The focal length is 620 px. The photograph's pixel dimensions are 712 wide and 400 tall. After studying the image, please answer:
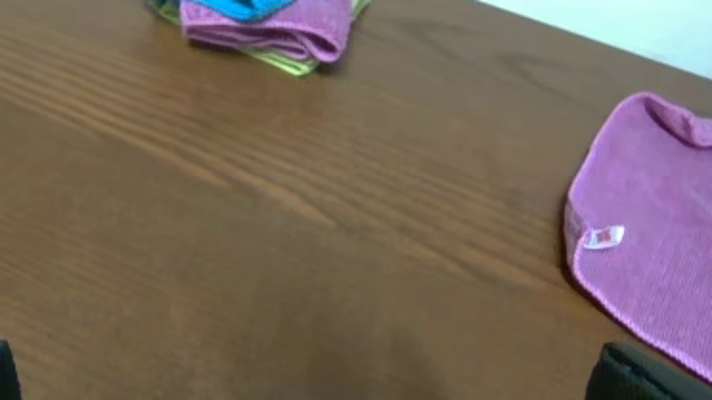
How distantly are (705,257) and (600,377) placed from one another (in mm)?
348

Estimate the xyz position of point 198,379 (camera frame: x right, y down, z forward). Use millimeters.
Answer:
(-64, 72, 249)

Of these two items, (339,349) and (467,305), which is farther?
(467,305)

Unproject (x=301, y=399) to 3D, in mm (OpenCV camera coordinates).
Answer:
(-23, 80, 257)

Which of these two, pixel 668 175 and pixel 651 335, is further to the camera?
pixel 668 175

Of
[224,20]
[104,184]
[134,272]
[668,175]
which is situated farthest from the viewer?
[668,175]

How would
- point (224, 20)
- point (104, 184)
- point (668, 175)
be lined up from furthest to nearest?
point (668, 175) → point (224, 20) → point (104, 184)

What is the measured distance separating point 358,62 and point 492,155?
0.391 ft

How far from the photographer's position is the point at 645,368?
0.288 ft

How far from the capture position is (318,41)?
392 mm

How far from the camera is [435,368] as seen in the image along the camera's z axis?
0.287m

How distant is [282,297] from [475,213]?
136 millimetres

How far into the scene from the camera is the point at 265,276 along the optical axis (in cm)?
29.4

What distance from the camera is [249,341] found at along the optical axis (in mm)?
268

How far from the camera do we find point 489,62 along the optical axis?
0.507 m

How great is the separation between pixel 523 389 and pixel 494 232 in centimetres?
9.6

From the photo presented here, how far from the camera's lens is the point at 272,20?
0.377 meters

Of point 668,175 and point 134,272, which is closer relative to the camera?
point 134,272

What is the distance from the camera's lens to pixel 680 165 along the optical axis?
0.461 metres

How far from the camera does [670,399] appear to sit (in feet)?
0.267

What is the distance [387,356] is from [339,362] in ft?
0.074

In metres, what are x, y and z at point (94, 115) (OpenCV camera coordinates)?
(-0.148, -0.047, 0.337)

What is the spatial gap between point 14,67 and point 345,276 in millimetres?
231
